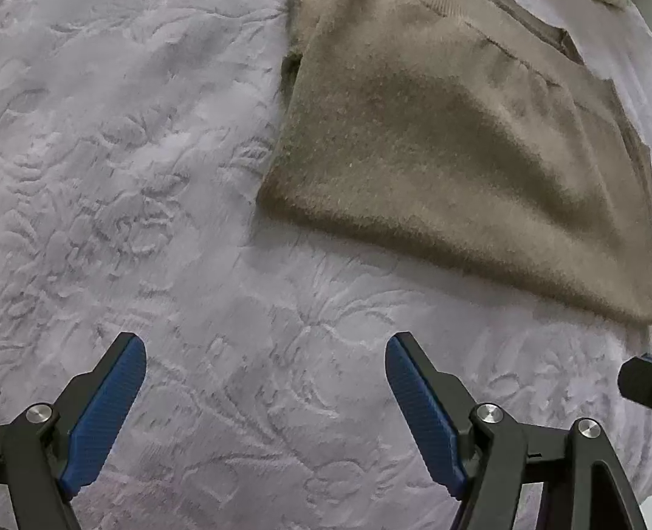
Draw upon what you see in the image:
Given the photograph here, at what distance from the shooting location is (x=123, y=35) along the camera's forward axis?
171 mm

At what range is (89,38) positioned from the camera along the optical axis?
0.536 feet

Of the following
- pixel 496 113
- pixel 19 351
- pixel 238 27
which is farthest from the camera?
pixel 496 113

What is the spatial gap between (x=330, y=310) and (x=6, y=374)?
6.53 inches

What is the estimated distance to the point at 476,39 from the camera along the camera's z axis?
9.52 inches

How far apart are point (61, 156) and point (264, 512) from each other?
0.690 feet

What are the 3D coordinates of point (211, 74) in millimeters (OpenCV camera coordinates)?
(-63, -109, 187)

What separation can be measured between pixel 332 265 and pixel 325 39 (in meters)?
0.134

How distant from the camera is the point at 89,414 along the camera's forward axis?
0.069 metres

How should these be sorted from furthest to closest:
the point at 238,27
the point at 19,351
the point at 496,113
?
1. the point at 496,113
2. the point at 238,27
3. the point at 19,351

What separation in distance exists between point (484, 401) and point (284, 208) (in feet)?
0.541

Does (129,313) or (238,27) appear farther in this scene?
(238,27)

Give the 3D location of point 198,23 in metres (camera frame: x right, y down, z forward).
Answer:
(-0.075, -0.151, 0.187)

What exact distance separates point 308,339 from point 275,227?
0.057 meters

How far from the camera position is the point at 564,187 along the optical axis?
0.801ft

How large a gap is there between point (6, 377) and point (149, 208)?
0.115 meters

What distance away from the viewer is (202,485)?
14.9 cm

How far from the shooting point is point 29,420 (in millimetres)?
59

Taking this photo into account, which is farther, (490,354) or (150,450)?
(490,354)

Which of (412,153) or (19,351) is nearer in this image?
(19,351)

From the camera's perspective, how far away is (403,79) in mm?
206

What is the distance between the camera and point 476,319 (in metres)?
0.208

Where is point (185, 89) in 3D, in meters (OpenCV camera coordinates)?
(-0.076, -0.098, 0.180)
